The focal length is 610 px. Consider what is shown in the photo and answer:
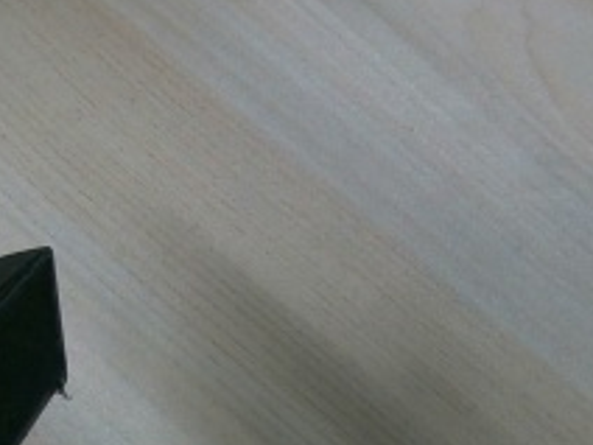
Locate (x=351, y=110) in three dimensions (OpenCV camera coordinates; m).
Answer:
(0.013, -0.027, 0.146)

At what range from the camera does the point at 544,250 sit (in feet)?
0.461

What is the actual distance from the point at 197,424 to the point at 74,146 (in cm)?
7.0

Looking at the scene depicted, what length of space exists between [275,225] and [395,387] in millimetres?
45

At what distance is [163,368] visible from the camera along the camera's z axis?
0.135 meters

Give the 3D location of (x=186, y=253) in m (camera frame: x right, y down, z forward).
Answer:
(-0.025, 0.007, 0.140)

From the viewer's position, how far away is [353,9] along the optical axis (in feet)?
0.494

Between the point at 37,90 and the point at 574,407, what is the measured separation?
0.144 metres

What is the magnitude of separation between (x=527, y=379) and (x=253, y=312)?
6.3 centimetres

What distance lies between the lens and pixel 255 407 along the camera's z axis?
134 millimetres

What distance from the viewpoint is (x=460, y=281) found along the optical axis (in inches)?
5.47

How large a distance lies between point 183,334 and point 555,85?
0.106 metres

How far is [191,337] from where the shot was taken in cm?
13.6

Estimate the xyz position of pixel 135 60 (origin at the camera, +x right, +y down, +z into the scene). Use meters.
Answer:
(-0.039, -0.039, 0.148)

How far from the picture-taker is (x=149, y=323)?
0.137m

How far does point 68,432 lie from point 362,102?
101 millimetres

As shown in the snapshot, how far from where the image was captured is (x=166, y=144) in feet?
0.473

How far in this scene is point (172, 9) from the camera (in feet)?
0.493
